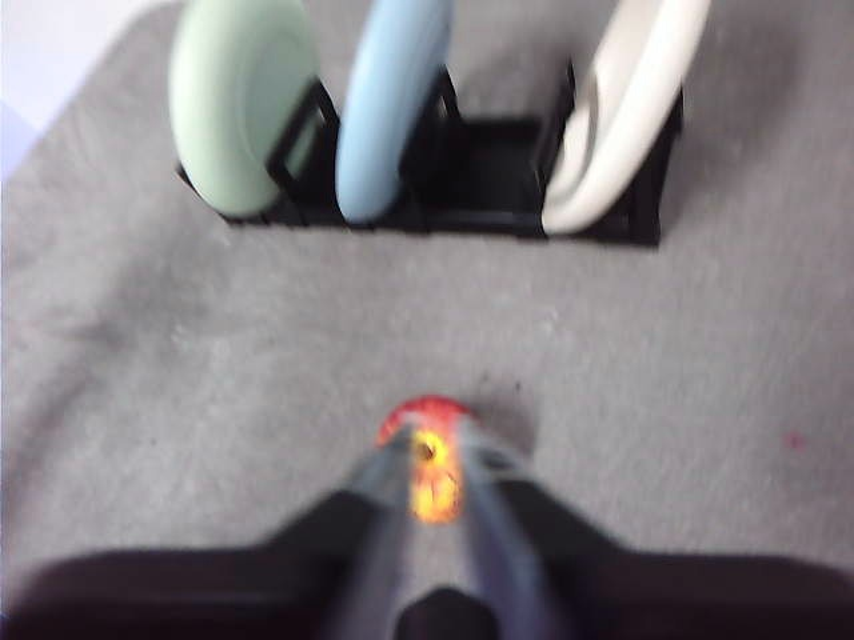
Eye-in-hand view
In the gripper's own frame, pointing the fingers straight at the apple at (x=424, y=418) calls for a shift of 0.007 metres left and 0.104 metres down.
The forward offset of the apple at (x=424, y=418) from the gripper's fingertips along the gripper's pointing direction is 0.183 metres.
